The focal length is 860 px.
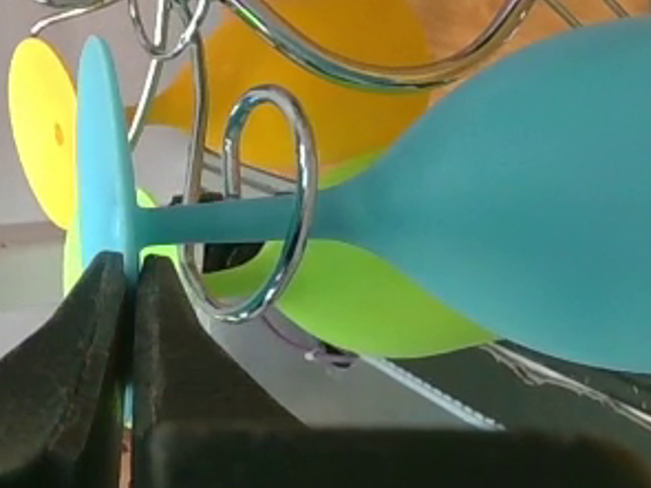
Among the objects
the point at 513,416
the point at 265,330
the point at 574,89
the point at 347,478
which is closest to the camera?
the point at 347,478

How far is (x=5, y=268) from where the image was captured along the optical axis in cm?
57.7

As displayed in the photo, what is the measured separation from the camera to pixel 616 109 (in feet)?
0.481

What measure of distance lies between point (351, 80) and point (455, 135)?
122mm

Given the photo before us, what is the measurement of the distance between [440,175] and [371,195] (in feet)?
0.045

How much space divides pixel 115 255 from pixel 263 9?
140mm

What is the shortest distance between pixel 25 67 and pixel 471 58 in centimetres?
16.6

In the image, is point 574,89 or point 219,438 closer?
point 219,438

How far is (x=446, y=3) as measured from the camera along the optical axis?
2.033 feet

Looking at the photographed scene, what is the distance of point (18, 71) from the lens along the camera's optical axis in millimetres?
322

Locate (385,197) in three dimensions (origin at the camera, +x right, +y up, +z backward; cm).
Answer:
(1.0, 0.9, -16.0)

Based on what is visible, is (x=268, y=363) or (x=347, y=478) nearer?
(x=347, y=478)

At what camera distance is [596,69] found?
0.152m

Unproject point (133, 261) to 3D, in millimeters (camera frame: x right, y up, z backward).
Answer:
(-30, -3, -134)

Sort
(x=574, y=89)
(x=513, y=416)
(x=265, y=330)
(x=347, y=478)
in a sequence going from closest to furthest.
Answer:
1. (x=347, y=478)
2. (x=574, y=89)
3. (x=513, y=416)
4. (x=265, y=330)

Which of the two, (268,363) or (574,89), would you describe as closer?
(574,89)

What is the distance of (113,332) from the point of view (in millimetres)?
105

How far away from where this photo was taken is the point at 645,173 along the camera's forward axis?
0.470 feet

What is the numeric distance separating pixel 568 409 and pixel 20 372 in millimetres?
524

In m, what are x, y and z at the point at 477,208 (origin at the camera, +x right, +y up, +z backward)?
(0.025, 0.006, -0.152)

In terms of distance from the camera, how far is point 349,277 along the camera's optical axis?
11.16 inches

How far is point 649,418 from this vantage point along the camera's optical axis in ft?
1.734

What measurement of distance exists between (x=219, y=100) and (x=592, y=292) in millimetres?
214
